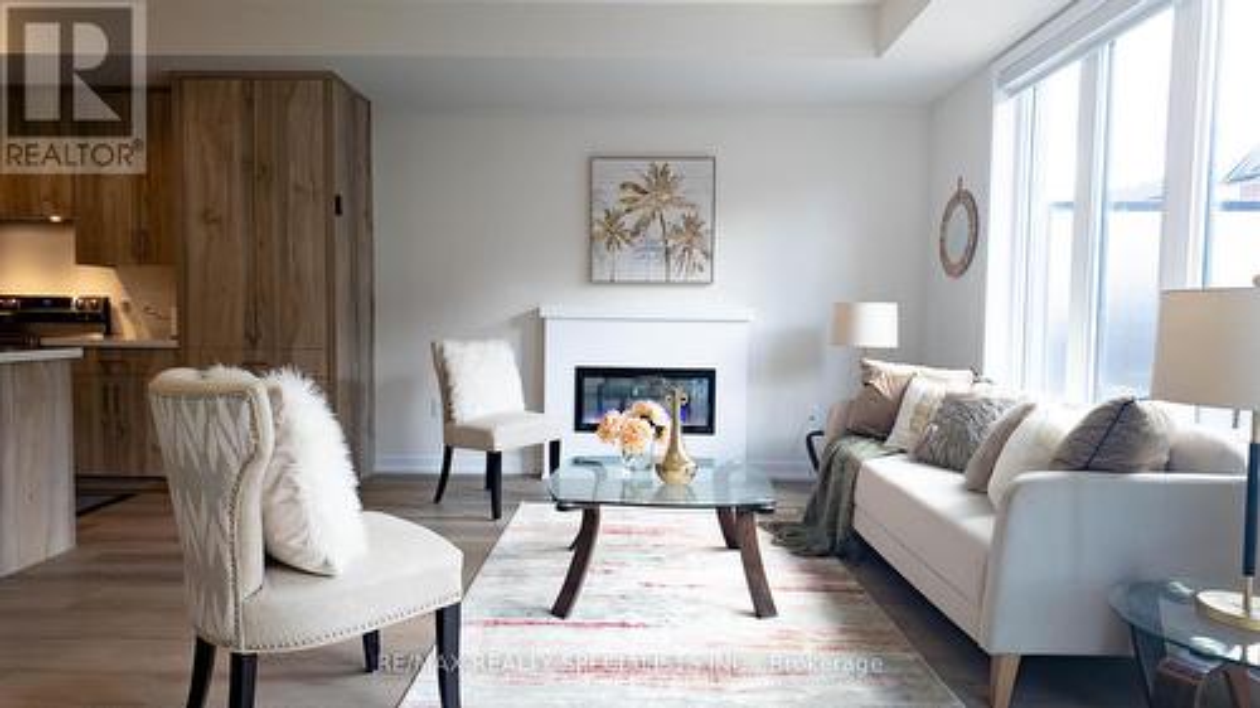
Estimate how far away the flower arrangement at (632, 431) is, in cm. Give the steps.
Edge pixels: (595, 431), (669, 431)
Actual size ≈ 29.6 cm
Size in the image = 669 - 595 = 74 px
Focal length ≈ 730 px
Distance = focal length × actual size / size in the image = 730 × 29.6 / 74 = 292.0 cm
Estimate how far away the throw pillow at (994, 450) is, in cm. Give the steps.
Edge pixels: (1021, 403), (969, 491)
Actual size ≈ 37.6 cm
Size in the image = √((1021 - 969)² + (491 - 403)²) = 102 px
Distance = focal length × actual size / size in the image = 730 × 37.6 / 102 = 269.1 cm
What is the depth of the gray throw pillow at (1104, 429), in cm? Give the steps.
Edge pixels: (1055, 450), (1169, 454)
Actual size ≈ 32.4 cm
Size in the image = √((1169 - 1055)² + (454 - 450)²) = 114 px
Distance = focal length × actual size / size in the image = 730 × 32.4 / 114 = 207.5 cm
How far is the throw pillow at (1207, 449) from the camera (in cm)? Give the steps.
Edge pixels: (1170, 448), (1246, 451)
Actual size ≈ 21.9 cm
Size in the image = √((1246 - 1170)² + (451 - 448)²) = 76 px
Distance = focal length × actual size / size in the image = 730 × 21.9 / 76 = 210.4 cm
